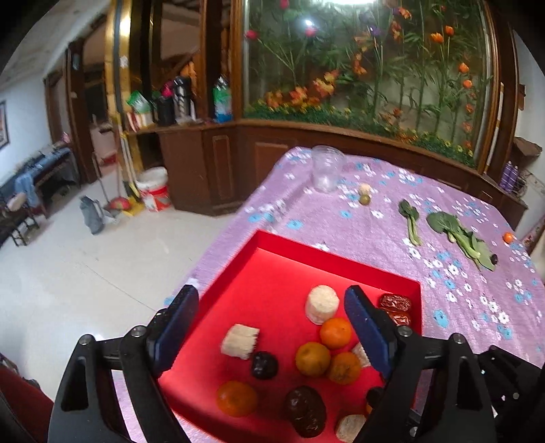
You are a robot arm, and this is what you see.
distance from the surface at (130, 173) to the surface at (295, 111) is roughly 156 centimeters
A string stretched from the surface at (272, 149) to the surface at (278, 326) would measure 129 centimeters.
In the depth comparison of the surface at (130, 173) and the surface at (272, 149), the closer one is the surface at (272, 149).
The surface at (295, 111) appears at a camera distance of 118 centimeters.
